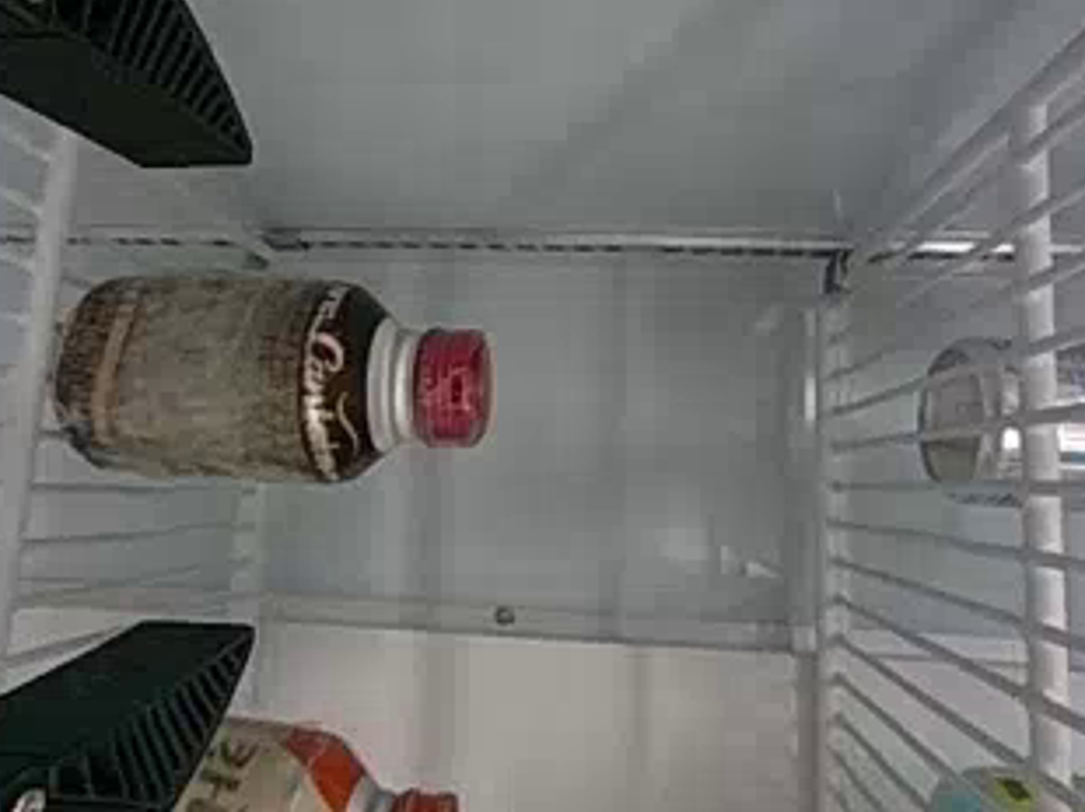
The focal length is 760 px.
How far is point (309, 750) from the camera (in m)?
0.23
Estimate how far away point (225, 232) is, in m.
0.34
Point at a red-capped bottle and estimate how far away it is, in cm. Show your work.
Location: (232, 376)
Endpoints: (57, 368), (487, 386)
Span in the image = sqrt((487 - 57)**2 + (386 - 368)**2) = 430 px
Real span ~ 13.0 cm
Depth = focal length * real span / span in the image = 760 * 13.0 / 430 = 23.0 cm
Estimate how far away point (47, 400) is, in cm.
22.6
